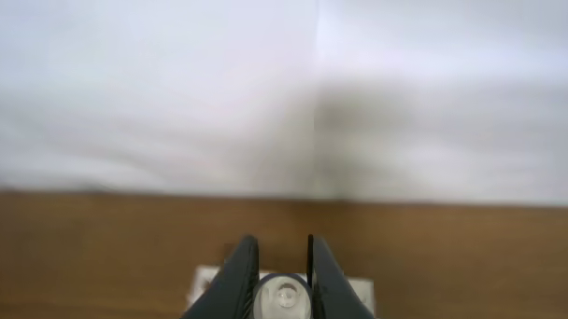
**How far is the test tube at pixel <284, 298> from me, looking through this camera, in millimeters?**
roughly 73 millimeters

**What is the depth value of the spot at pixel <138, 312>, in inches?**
roughly 15.3 inches

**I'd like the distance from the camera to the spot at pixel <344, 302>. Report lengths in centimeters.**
roughly 6.6 centimeters

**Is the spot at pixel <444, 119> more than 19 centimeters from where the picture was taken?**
yes

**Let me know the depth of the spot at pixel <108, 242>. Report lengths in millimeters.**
roughly 451 millimeters

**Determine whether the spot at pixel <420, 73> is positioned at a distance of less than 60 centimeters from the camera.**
yes

